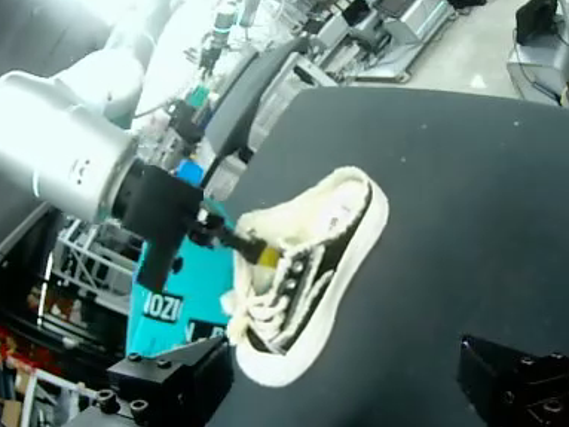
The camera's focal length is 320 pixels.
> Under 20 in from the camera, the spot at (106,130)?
Yep.
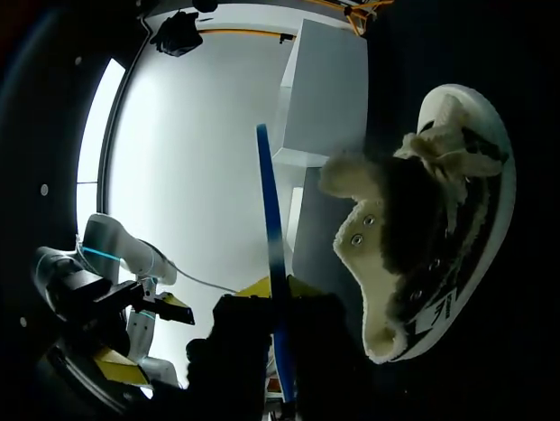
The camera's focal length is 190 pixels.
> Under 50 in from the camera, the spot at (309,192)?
Yep.
